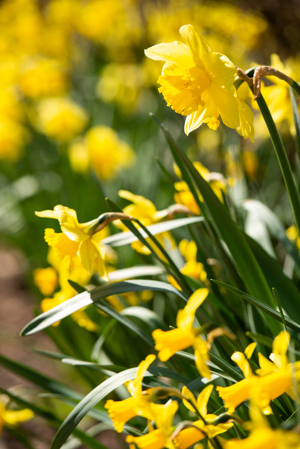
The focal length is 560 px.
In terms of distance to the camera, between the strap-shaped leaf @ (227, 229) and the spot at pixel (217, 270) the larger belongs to the spot at pixel (217, 270).
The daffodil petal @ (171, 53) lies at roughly 0.395 metres from the camera.
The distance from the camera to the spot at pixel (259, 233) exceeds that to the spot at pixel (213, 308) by 0.084 metres.
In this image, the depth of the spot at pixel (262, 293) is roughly 0.454 metres.
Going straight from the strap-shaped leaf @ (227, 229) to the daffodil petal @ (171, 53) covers 0.141 metres.
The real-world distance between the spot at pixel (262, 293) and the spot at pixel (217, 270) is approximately 0.094 metres.
